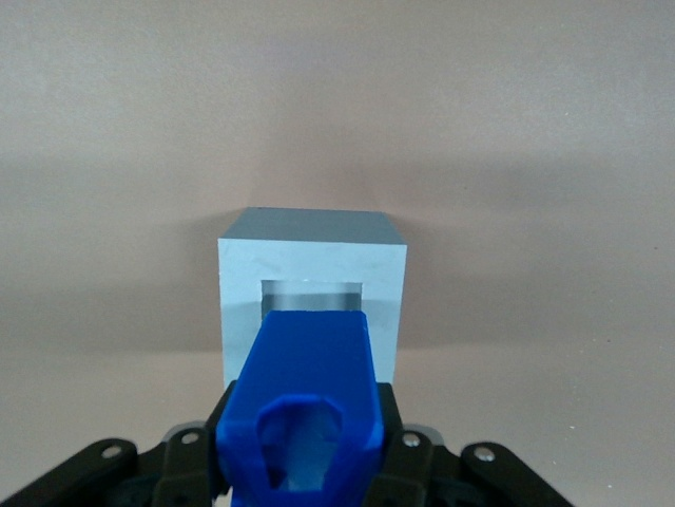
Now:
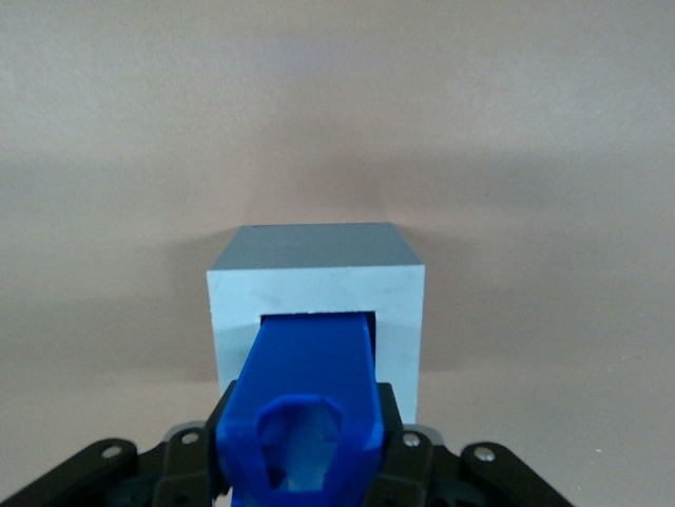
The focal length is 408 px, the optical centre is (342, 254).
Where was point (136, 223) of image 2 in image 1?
[150, 210]
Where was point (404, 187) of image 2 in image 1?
[391, 180]
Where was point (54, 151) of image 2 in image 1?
[78, 145]
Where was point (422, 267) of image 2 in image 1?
[404, 247]
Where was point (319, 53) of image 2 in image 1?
[314, 59]
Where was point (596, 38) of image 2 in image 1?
[563, 47]
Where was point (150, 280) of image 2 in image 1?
[161, 262]
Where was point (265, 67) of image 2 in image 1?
[266, 71]
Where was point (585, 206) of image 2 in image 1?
[556, 199]
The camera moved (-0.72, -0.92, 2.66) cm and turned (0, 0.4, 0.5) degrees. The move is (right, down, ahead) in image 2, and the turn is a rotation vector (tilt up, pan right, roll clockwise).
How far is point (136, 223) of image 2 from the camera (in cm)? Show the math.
In image 1: (150, 210)
Lens distortion: small
Corrected for the turn = (150, 210) rotated by (0, -0.4, -0.5) degrees = (146, 212)
Shift in y = 212 - 223 = -11 px
Pixels from centre = 212 - 254 = -42 px
Depth = (focal length * move down - pixels from centre * move ahead) / shift = (408 * (-0.92) - (-42) * 2.66) / (-11) = (-375.36 - (-111.72)) / (-11) = -263.64 / (-11) = 24.0 cm
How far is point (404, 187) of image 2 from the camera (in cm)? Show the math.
In image 1: (391, 180)
Lens distortion: small
Corrected for the turn = (391, 180) rotated by (0, -0.4, -0.5) degrees = (387, 180)
Shift in x = 387 - 404 = -17 px
Pixels from centre = 387 - 342 = 45 px
Depth = (focal length * move right - pixels from centre * move ahead) / shift = (408 * (-0.72) - 45 * 2.66) / (-17) = (-293.76 - 119.7) / (-17) = -413.46 / (-17) = 24.3 cm
